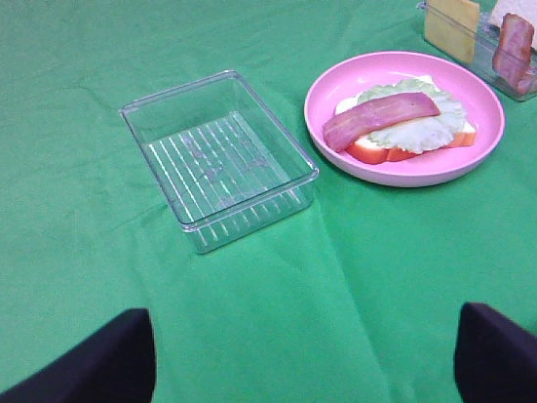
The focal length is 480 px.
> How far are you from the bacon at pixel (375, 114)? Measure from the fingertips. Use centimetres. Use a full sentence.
From the fingertips, the distance to the bacon at pixel (375, 114) comes to 41.7 cm.
